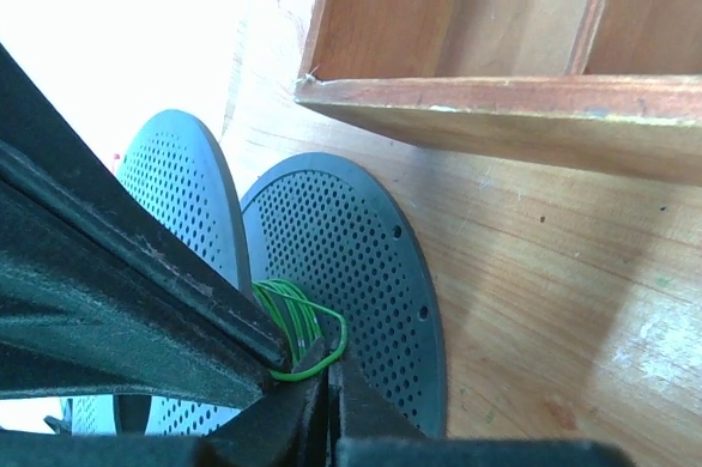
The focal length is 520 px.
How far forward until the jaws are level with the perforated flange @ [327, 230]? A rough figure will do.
67 mm.
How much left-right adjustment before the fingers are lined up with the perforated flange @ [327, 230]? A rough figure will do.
4 mm left.
